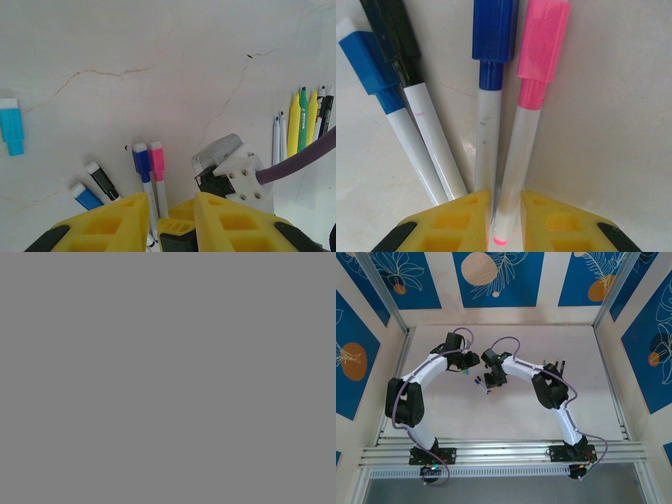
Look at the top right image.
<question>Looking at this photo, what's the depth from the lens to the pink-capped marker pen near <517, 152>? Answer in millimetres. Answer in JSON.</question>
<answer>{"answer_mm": 83}</answer>
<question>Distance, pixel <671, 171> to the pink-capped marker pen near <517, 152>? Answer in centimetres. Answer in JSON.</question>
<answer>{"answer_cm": 5.8}</answer>
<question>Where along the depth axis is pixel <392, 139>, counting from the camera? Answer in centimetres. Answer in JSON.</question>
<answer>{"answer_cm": 10.9}</answer>
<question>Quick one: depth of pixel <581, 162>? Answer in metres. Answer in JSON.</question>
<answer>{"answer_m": 0.085}</answer>
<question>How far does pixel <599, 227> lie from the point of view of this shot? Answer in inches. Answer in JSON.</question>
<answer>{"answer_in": 2.4}</answer>
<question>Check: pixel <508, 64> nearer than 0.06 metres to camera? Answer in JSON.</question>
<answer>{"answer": false}</answer>
